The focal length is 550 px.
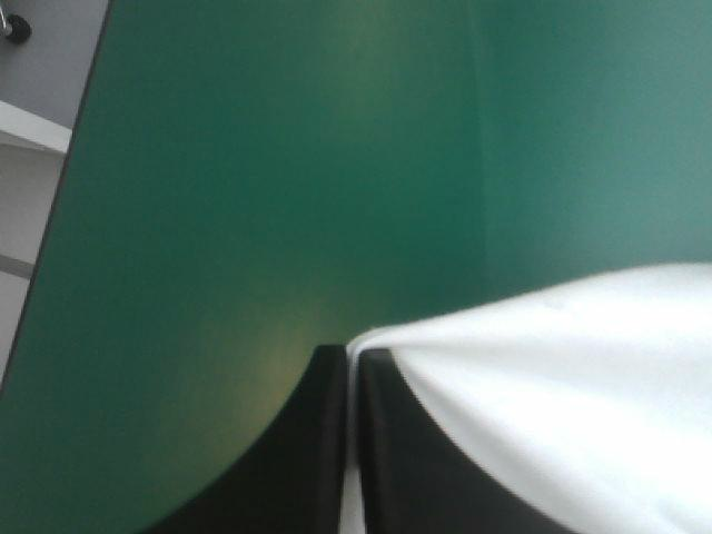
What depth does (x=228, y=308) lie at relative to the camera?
0.206 metres

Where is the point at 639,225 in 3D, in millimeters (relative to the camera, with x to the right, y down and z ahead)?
(89, -4, 172)

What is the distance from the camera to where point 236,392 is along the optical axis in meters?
0.201

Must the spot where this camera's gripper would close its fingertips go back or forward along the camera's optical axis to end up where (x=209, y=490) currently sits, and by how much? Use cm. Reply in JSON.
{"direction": "back", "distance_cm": 5.2}

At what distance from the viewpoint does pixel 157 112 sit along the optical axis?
0.739 ft

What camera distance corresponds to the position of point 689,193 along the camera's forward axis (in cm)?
17.0

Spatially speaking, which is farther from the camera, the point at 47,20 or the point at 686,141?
the point at 47,20

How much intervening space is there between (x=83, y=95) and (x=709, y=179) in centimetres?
23.9

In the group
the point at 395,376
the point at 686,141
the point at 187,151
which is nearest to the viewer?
the point at 395,376

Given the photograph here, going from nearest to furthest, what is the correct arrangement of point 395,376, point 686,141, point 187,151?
point 395,376
point 686,141
point 187,151

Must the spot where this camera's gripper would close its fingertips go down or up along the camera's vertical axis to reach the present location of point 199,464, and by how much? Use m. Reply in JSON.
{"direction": "down", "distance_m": 0.050}

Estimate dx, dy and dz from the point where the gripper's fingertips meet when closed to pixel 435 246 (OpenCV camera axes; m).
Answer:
(0.027, -0.029, 0.069)

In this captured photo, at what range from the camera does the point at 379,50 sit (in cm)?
20.5

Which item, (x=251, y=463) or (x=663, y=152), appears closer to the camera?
(x=251, y=463)

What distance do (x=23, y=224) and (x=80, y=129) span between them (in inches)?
1.83

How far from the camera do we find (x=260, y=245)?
206mm

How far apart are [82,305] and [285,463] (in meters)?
0.180

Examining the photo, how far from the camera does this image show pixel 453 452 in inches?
3.03

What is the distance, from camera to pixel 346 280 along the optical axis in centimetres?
19.5

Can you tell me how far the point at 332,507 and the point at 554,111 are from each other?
0.159 meters

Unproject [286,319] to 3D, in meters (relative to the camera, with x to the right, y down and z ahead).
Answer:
(-0.024, 0.029, 0.200)

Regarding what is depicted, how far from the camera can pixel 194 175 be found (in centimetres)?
21.7

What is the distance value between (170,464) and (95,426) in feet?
0.115

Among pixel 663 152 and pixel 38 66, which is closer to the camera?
pixel 663 152

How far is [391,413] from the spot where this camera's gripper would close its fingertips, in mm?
33

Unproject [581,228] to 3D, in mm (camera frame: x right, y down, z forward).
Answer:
(73, -4, 177)

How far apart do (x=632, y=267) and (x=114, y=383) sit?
7.43 inches
